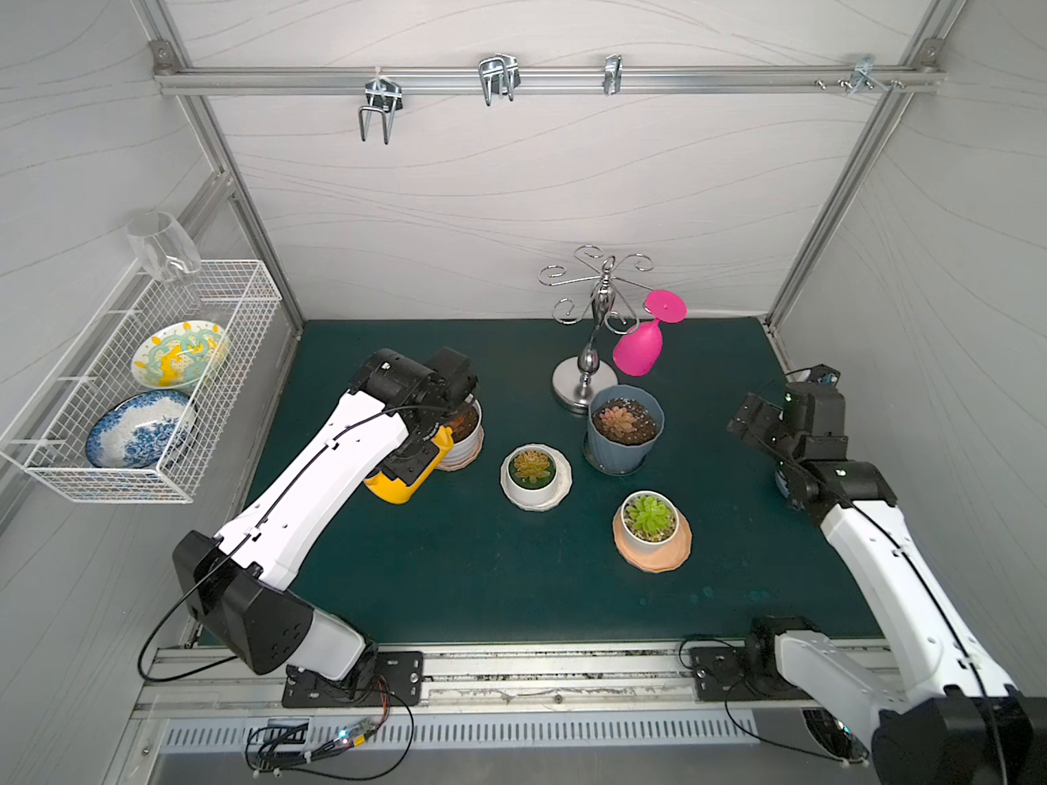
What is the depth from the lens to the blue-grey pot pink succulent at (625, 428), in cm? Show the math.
Edge pixels: (625, 383), (625, 473)
True span ~ 16.9 cm
Span in the image = 473 - 383 = 90 px
Focal length ~ 500 px
Depth = focal length * true span / span in the image = 500 * 16.9 / 90 = 93.9 cm
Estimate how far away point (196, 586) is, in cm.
41.2
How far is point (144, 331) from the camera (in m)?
0.718
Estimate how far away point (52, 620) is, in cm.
60.5
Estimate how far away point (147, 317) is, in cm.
72.0
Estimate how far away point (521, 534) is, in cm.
90.1
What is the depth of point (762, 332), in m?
1.232
